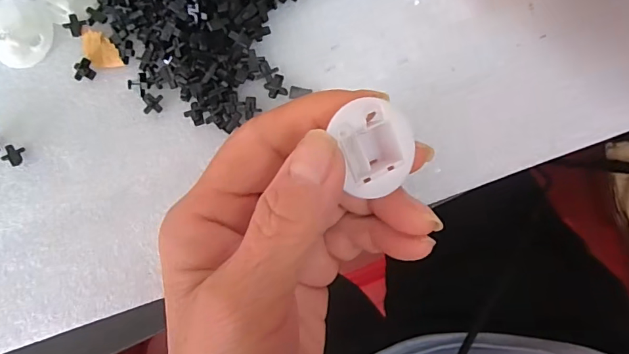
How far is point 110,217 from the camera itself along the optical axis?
8.05 inches

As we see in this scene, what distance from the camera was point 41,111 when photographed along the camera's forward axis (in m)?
0.21

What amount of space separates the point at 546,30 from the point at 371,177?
109mm

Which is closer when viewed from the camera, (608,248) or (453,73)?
(453,73)

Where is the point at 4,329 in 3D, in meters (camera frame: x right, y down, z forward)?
(-0.145, 0.071, 0.202)

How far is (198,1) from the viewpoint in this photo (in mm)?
188

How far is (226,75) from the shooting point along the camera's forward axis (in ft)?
0.65

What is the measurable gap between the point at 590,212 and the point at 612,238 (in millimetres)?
33

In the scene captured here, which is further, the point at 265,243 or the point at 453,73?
the point at 453,73

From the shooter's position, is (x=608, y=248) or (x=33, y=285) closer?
(x=33, y=285)

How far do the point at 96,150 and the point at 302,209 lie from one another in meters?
0.13

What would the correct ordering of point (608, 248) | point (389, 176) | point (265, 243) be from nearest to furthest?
1. point (265, 243)
2. point (389, 176)
3. point (608, 248)

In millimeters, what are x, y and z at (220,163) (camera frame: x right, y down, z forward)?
(-32, -4, 151)

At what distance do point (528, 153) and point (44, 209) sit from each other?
0.22 meters

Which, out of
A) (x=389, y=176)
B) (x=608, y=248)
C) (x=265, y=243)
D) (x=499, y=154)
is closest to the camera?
(x=265, y=243)

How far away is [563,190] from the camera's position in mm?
510

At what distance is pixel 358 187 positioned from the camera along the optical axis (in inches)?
5.86

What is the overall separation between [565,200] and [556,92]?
0.37m

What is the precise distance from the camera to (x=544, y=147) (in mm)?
191

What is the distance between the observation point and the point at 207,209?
0.14 m

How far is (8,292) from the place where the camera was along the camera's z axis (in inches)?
7.98

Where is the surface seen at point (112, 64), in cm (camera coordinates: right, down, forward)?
(-9.5, -5.3, 20.5)

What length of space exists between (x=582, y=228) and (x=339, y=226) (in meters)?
0.43
